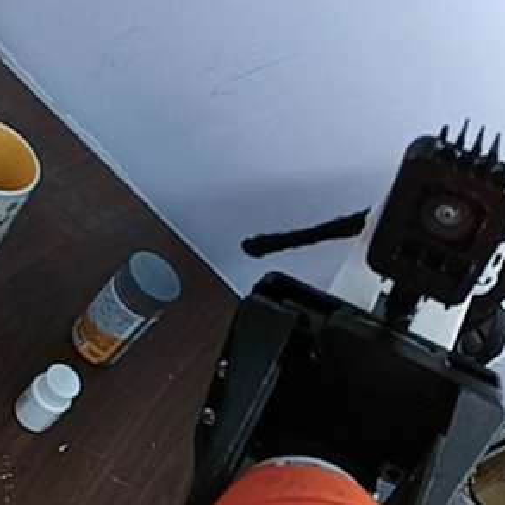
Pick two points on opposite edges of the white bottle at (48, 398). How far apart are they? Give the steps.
Actual size ≈ 3.2 cm
Edges: (32, 382), (63, 413)
Apparent size = √((63 - 32)² + (413 - 382)²) = 44 px
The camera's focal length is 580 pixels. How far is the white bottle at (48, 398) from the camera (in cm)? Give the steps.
Depth = focal length × actual size / apparent size = 580 × 3.2 / 44 = 42.2 cm
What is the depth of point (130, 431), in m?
0.503
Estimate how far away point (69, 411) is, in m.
0.467
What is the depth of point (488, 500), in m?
0.897
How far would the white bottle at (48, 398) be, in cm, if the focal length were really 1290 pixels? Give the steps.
Depth = focal length × actual size / apparent size = 1290 × 3.2 / 44 = 93.8 cm
